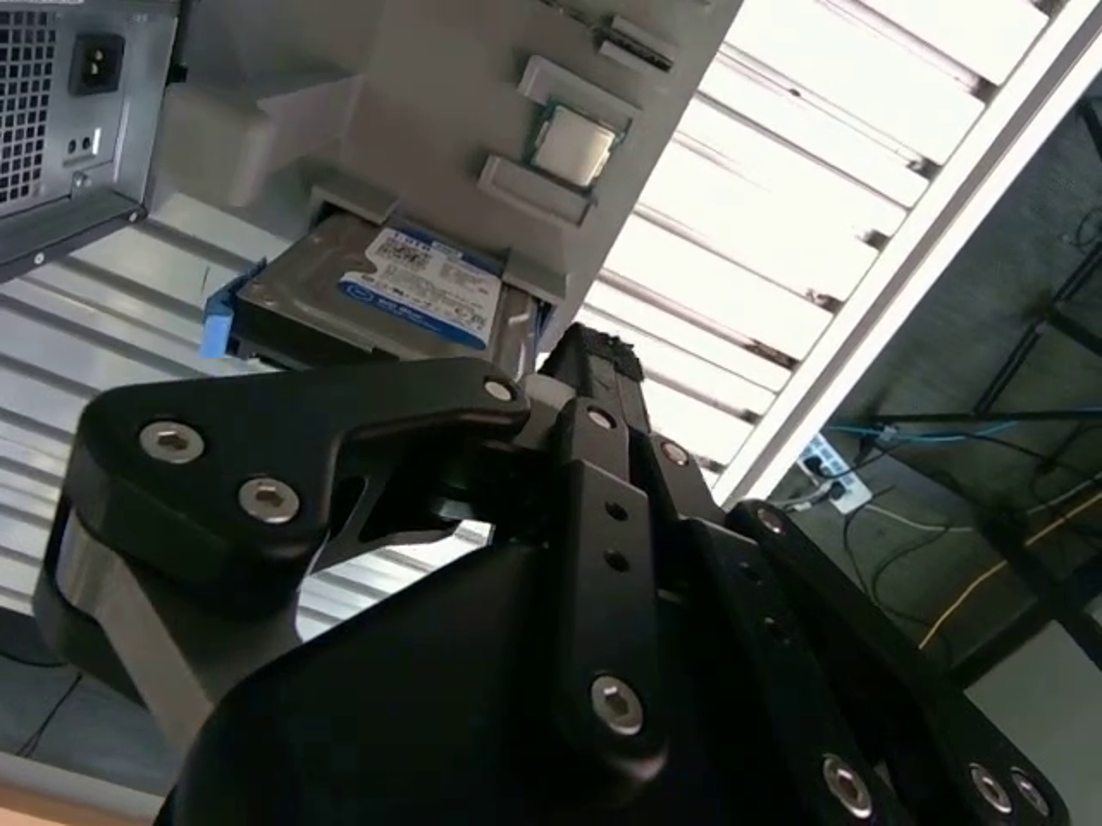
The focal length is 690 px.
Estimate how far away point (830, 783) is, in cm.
6.5
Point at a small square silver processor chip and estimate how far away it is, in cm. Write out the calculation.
Location: (575, 147)
Edges: (540, 132), (605, 163)
Size in the image = √((605 − 540)² + (163 − 132)²) = 72 px
Real size ≈ 3.4 cm
Depth = focal length × real size / size in the image = 690 × 3.4 / 72 = 32.6 cm
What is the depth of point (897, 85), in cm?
32.0
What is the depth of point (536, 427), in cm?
11.9
